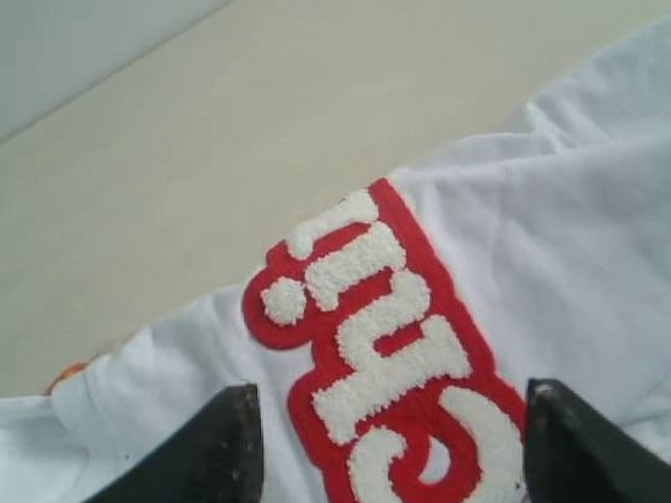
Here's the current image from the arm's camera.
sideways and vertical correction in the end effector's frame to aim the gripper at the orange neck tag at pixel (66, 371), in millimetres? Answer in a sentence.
You'd move 170 millimeters left and 93 millimeters down.

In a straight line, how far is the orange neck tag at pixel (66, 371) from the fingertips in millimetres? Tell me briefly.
264 millimeters away.

